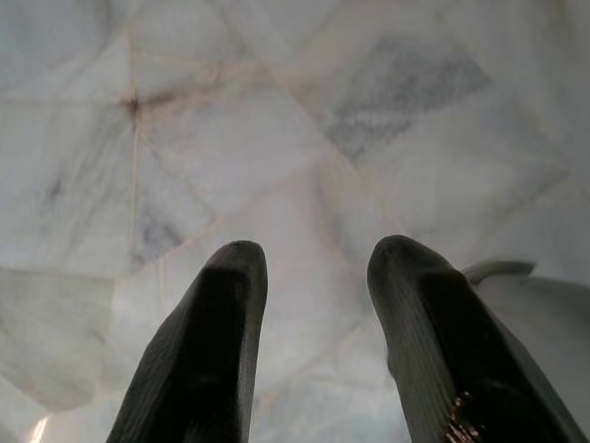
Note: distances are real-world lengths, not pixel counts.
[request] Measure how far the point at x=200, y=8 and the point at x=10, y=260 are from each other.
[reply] 0.626 m
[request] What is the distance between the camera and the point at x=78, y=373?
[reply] 0.768 m
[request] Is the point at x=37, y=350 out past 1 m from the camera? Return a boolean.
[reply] False
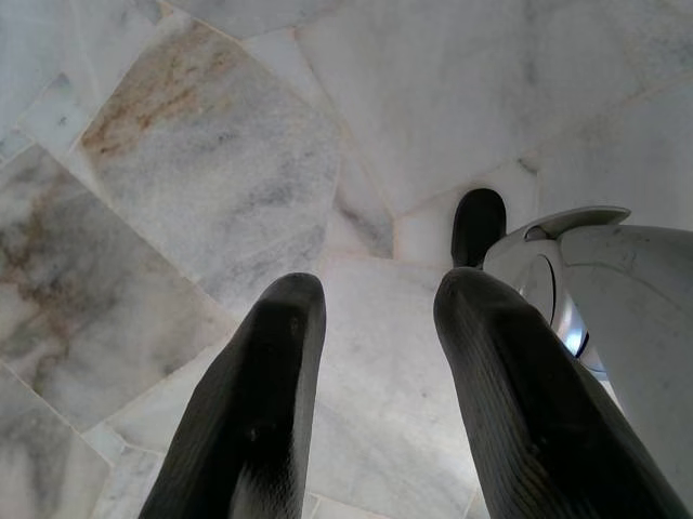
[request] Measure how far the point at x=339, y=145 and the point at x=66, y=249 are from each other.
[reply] 0.469 m
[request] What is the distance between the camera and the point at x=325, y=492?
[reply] 0.695 m
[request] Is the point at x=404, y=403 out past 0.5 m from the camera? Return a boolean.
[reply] True
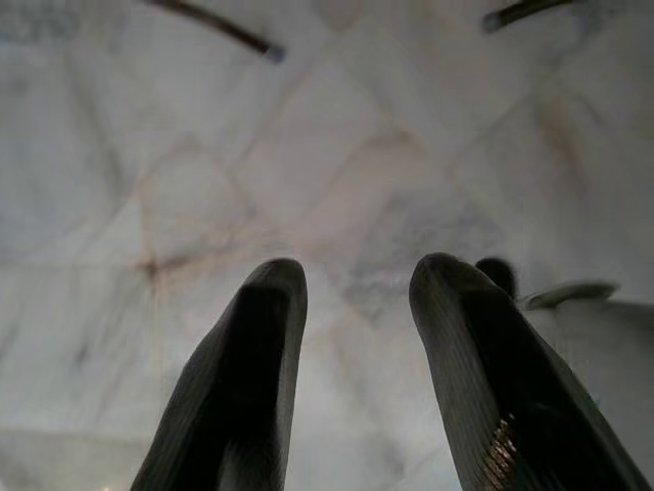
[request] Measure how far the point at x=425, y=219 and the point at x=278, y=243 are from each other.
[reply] 0.248 m
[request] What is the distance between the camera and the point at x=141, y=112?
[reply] 0.827 m
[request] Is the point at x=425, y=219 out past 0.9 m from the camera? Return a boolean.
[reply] False
